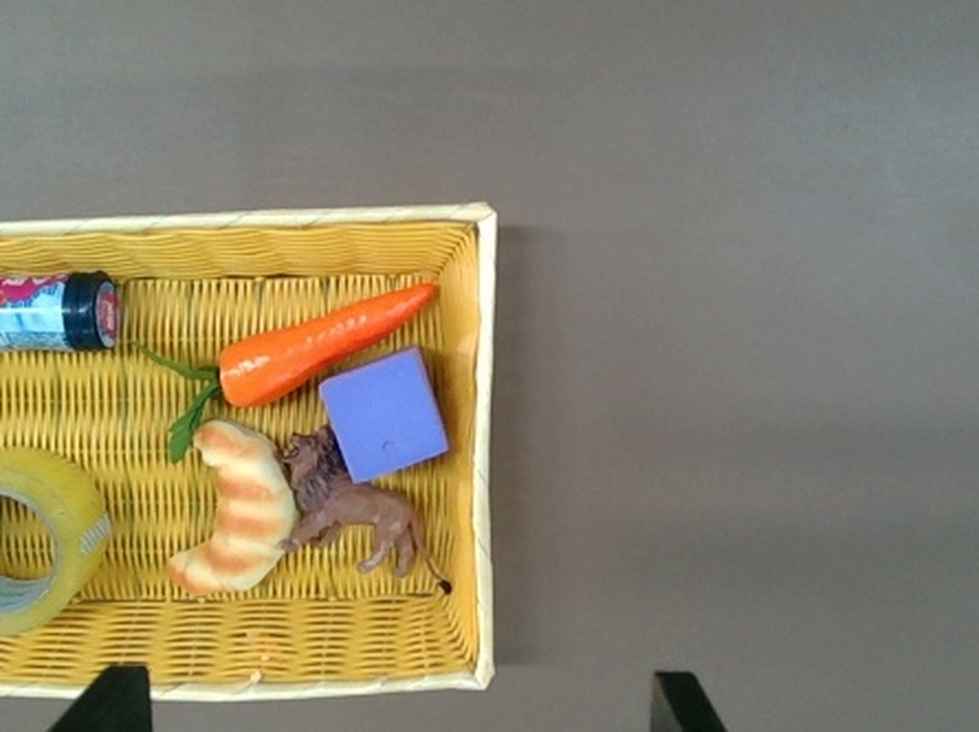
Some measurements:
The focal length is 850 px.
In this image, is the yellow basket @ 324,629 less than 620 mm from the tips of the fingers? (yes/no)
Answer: yes
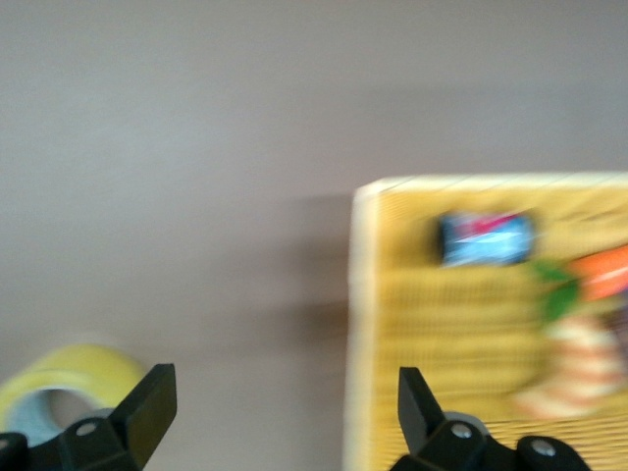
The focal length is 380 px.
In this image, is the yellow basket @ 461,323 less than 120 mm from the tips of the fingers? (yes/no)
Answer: no
